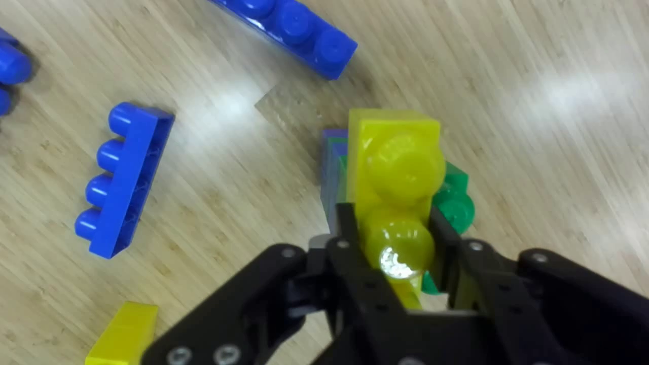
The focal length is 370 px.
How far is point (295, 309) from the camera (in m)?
0.119
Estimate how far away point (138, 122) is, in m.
0.281
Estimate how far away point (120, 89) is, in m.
0.303
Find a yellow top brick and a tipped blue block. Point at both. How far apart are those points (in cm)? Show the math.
Yellow top brick: at (395, 194), depth ≈ 14.2 cm
Tipped blue block: at (127, 178), depth ≈ 29.1 cm
Gap across the image ≈ 18.1 cm
Depth gap = 29.1 − 14.2 = 14.9 cm
Straight-line distance = √(gap across the image² + depth gap²) = √(18.1² + 14.9²) = 23.4 cm
